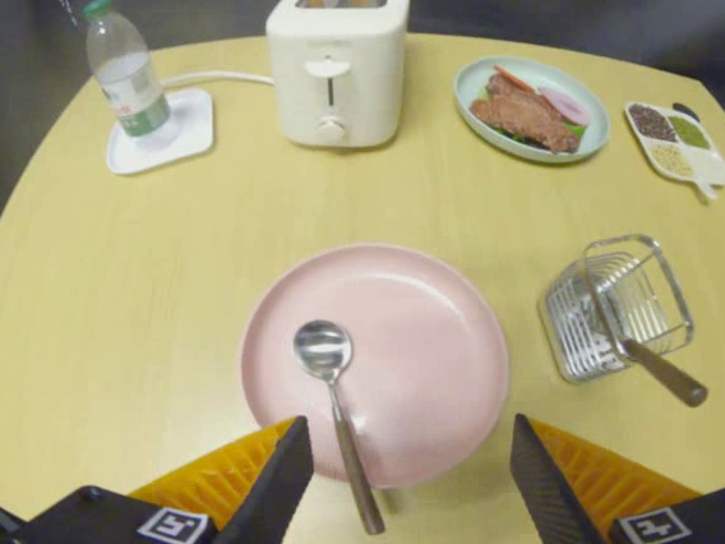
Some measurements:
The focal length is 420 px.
depth from camera for the round pale-pink plate near (x=430, y=349) Answer: 0.326 metres
With the dark handle near (x=666, y=372) as zero, what's the depth of pixel (x=220, y=72)? Answer: 0.309 metres
the round light-wood table near (x=111, y=299) further from lens than the polished metal spoon near (x=337, y=414) Answer: Yes
How far is pixel (x=458, y=294) from where the picture was taken? Answer: 0.332 metres
